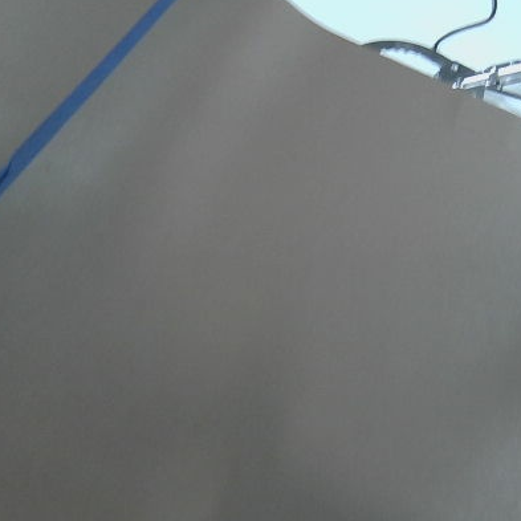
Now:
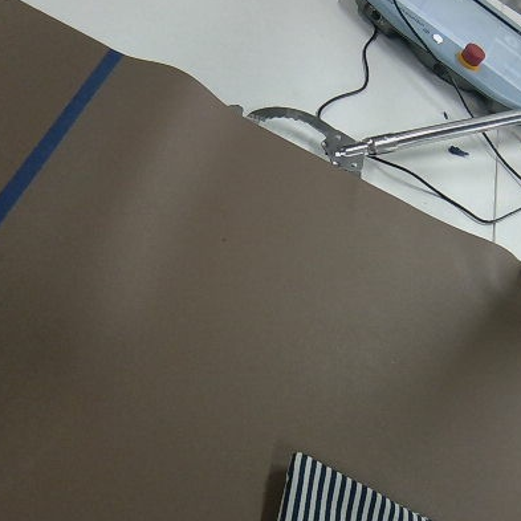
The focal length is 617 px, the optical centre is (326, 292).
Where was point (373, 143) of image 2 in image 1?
[496, 73]
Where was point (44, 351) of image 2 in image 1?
[84, 266]
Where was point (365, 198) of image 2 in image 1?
[472, 113]
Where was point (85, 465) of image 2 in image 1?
[116, 388]
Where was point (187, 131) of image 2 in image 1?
[264, 46]
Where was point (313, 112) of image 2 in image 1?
[428, 45]
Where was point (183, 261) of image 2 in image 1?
[247, 179]
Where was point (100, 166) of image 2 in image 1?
[164, 81]
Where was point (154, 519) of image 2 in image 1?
[188, 452]
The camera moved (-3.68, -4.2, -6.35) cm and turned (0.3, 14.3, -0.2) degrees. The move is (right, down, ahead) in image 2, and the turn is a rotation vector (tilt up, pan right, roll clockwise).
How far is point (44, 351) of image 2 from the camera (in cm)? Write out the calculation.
Match in image 1: (84, 266)
Lens distortion: small
With the camera's turn undone = (84, 266) rotated by (-0.3, -14.3, 0.2) degrees = (-117, 264)
Disparity in x = -117 - 44 = -161 px
Pixels from centre = -117 - 326 = -443 px
Depth = (focal length * move right - pixels from centre * move ahead) / disparity = (617 * (-3.68) - (-443) * (-6.35)) / (-161) = (-2270.56 - 2813.05) / (-161) = -5083.61 / (-161) = 31.6 cm
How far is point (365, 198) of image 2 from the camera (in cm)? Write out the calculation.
Match in image 1: (472, 113)
Lens distortion: small
With the camera's turn undone = (472, 113) rotated by (-0.3, -14.3, 0.2) degrees = (316, 121)
Disparity in y = 121 - 198 = -77 px
Pixels from centre = 121 - 292 = -171 px
Depth = (focal length * move down - pixels from centre * move ahead) / disparity = (617 * (-4.2) - (-171) * (-6.35)) / (-77) = (-2591.4 - 1085.85) / (-77) = -3677.25 / (-77) = 47.8 cm
